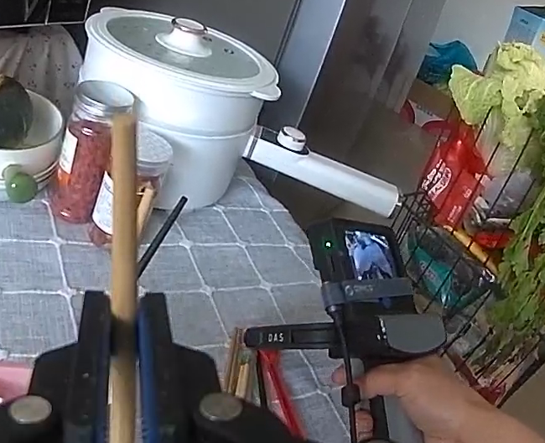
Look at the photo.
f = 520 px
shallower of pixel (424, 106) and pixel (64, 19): pixel (64, 19)
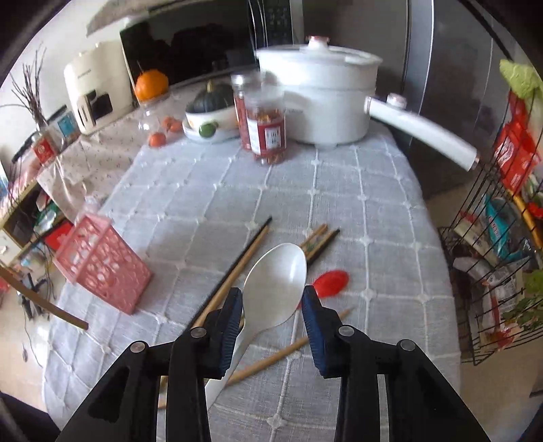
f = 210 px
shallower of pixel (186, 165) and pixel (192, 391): pixel (192, 391)
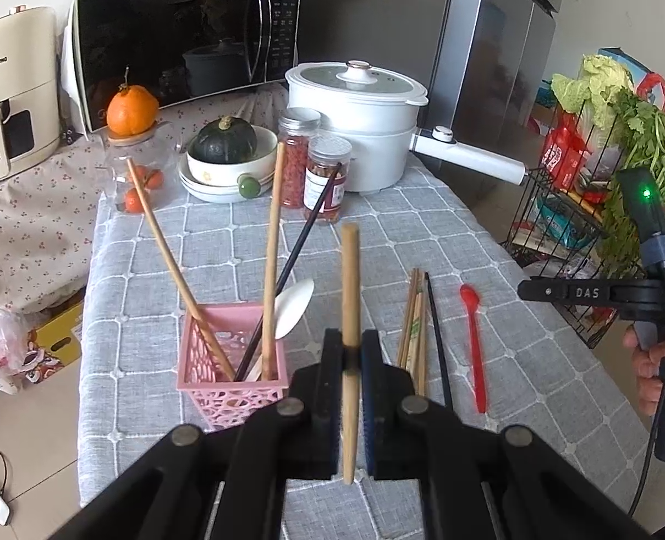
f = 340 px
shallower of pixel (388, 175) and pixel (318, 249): pixel (318, 249)
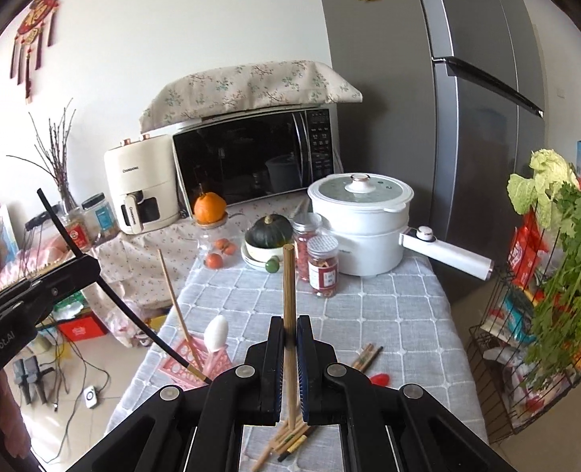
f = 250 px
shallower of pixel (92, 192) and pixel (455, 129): pixel (455, 129)
